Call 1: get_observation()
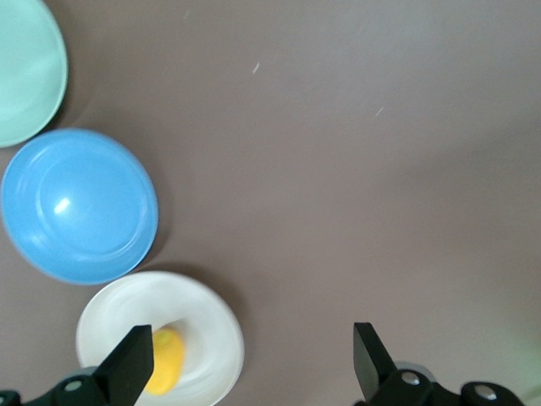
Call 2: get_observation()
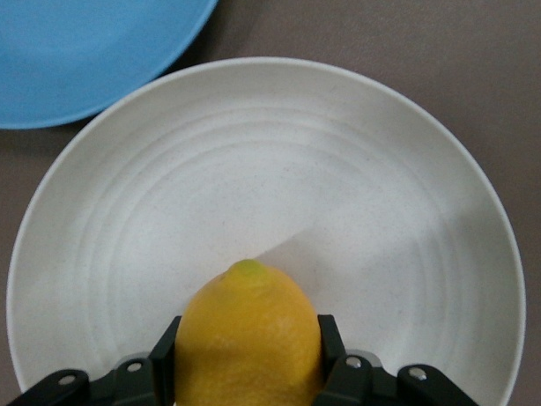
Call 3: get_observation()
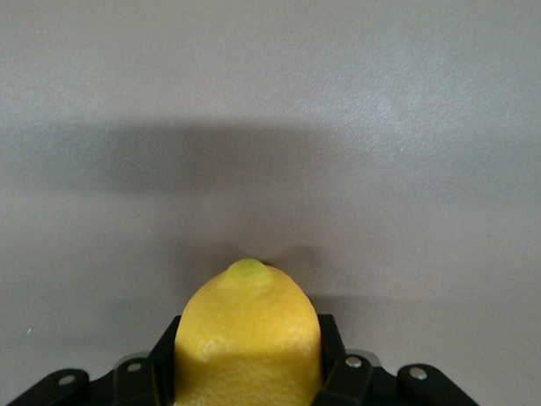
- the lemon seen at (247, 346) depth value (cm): 11.0
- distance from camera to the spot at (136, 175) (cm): 15.5
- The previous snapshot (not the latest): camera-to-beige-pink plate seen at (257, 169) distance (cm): 16.4
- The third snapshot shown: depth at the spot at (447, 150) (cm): 14.6
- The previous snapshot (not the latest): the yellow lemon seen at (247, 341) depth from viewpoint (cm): 11.4
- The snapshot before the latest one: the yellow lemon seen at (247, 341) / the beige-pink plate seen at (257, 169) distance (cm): 8.0
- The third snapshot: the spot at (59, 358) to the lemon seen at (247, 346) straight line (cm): 12.4
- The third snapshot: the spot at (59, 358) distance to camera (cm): 17.5
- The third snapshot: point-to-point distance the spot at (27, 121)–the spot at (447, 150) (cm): 18.6
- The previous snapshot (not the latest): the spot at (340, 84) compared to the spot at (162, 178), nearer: spot at (340, 84)
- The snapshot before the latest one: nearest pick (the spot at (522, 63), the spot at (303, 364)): spot at (303, 364)
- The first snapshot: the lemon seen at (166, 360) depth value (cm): 43.9
